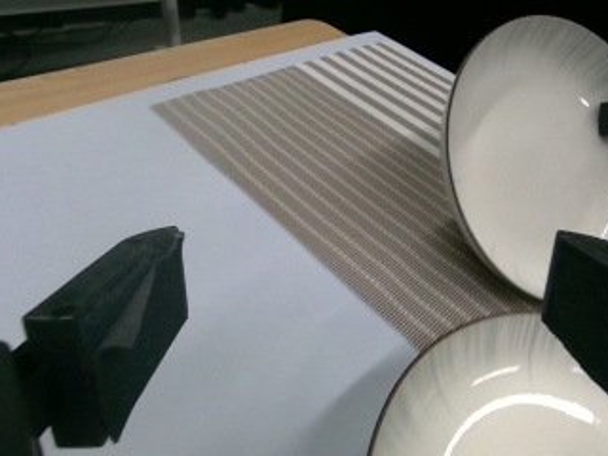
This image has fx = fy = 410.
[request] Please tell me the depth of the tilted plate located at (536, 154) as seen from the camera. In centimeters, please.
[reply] Looks like 27.1 cm.
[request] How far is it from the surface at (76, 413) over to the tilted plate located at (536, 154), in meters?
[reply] I'd say 0.292 m.
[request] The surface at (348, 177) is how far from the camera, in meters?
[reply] Its depth is about 0.302 m.
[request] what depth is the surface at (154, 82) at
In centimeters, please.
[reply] I'd say 37.7 cm.
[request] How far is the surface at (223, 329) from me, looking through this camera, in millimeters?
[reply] It's 210 mm away.
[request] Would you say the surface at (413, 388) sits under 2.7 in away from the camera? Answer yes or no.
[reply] no
